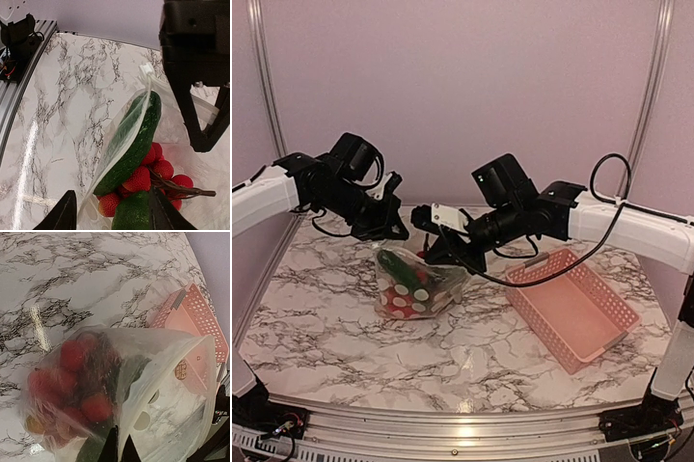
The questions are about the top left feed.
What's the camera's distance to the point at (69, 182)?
around 29.5 cm

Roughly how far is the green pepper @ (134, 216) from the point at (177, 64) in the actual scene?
around 15.8 cm

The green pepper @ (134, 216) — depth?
around 15.8 cm

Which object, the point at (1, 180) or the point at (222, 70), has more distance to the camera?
the point at (1, 180)

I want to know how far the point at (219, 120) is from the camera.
around 10.4 cm

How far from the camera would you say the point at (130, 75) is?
around 46.1 cm

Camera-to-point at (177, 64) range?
around 8.2 cm

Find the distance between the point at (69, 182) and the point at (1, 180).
around 14.4 cm

